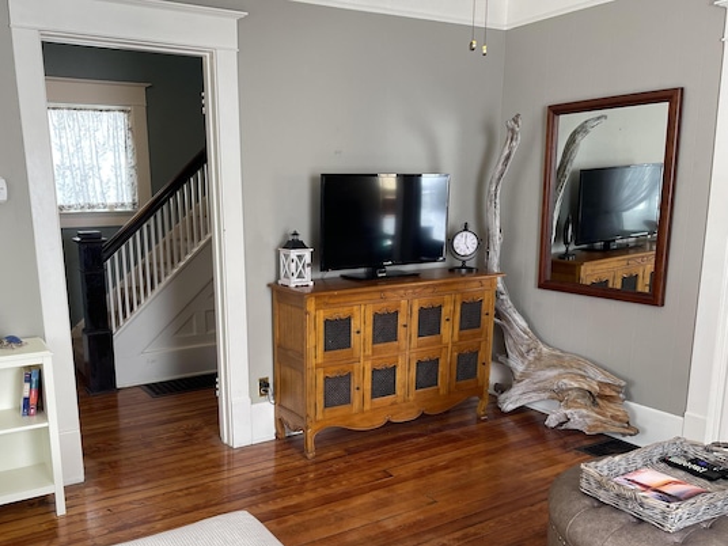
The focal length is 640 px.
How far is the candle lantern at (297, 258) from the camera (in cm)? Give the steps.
Edges: (295, 230), (295, 287)
Physical size ~ 32.7 cm
Size in pixels = 287 - 230 = 57 px
Distance from the camera = focal length * physical size / size in pixels = 640 * 32.7 / 57 = 367.2 cm
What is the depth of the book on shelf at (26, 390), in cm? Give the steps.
Edges: (28, 369), (25, 416)
Physical size ~ 21.9 cm
Size in pixels = sqrt((28 - 25)**2 + (416 - 369)**2) = 47 px
Distance from the camera = focal length * physical size / size in pixels = 640 * 21.9 / 47 = 298.2 cm
